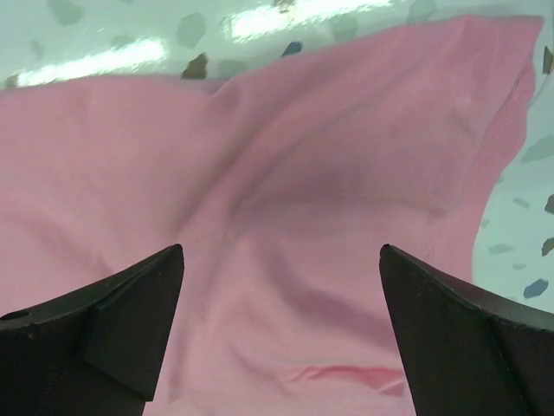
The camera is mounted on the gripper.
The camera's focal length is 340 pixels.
> Depth estimate for the spot at pixel (537, 191), please.
[A] 10.1 centimetres [B] 34.0 centimetres [C] 62.6 centimetres [D] 18.5 centimetres
D
> From where this photo was taken, how far away is the spot at pixel (60, 204)?
[A] 13.2 centimetres [B] 28.0 centimetres [C] 40.7 centimetres [D] 19.2 centimetres
D
> I'd like the distance from the camera to the spot at pixel (23, 403).
[A] 2.9 centimetres [B] 6.2 centimetres [C] 1.3 centimetres [D] 13.3 centimetres
B
> Measure how much further back the spot at pixel (52, 257) is relative to the spot at pixel (351, 94).
[A] 6.3 centimetres [B] 4.2 centimetres [C] 9.2 centimetres [D] 13.6 centimetres
B
> How far are the spot at pixel (23, 403) and the spot at pixel (351, 94) from each other?
[A] 16.1 centimetres [B] 11.1 centimetres
A
> What's the camera depth reading for the spot at pixel (16, 121)?
[A] 28.0 centimetres [B] 17.3 centimetres
B
